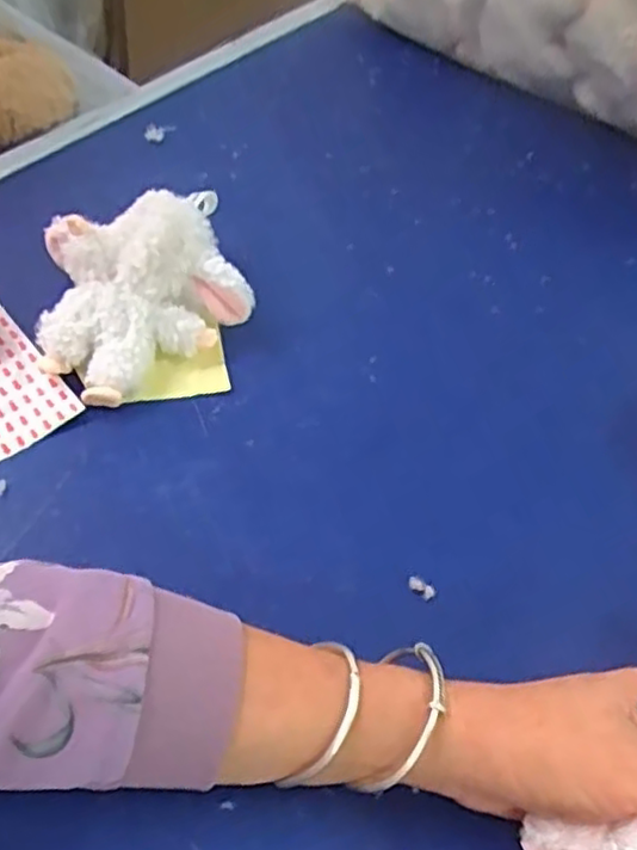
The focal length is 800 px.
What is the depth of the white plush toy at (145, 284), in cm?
48.3
